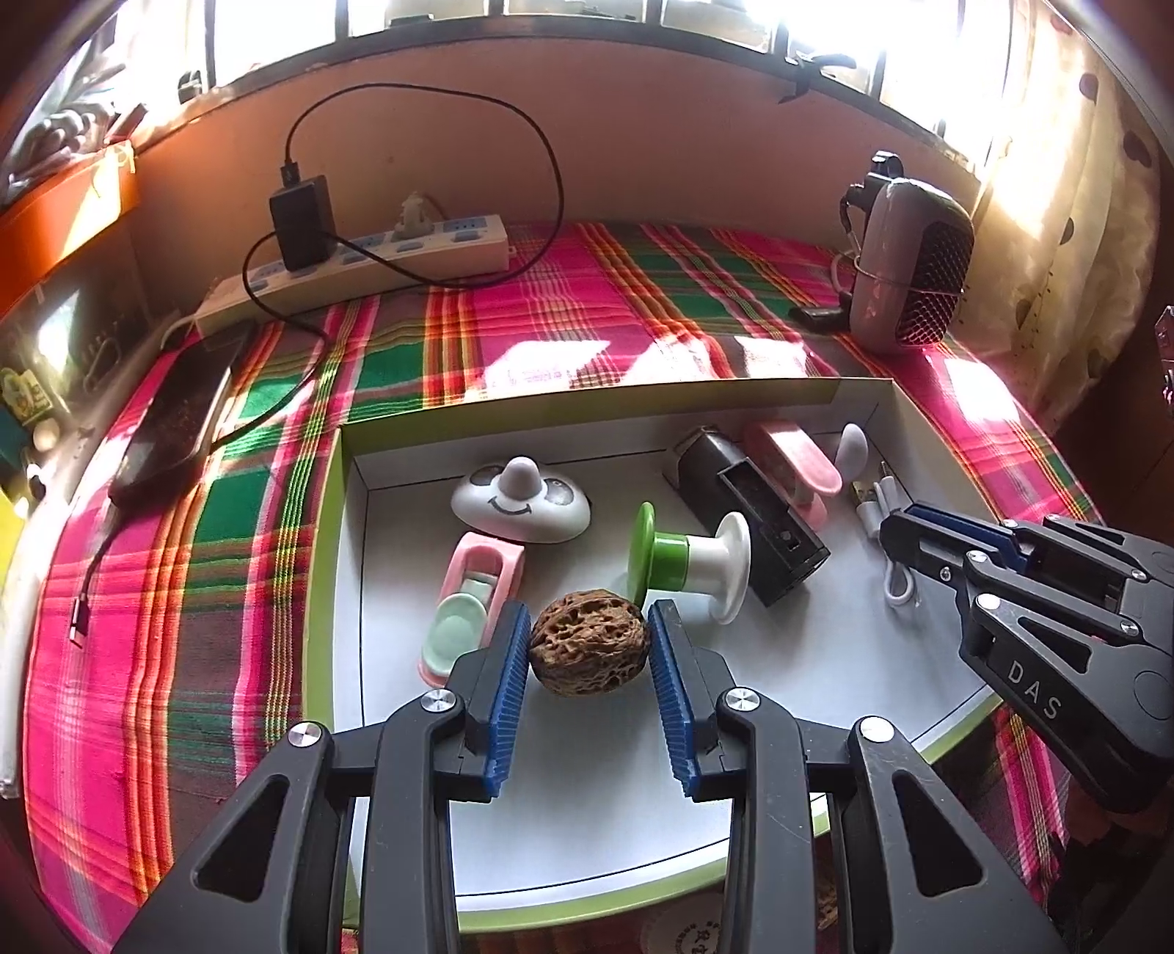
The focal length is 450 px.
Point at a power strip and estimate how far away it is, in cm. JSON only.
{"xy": [462, 246], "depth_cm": 26.7}
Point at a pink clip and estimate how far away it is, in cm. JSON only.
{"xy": [784, 452], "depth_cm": 15.5}
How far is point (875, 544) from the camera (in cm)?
16.0
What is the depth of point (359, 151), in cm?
27.3
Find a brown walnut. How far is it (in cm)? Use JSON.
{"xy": [588, 641], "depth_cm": 10.3}
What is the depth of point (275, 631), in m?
0.12
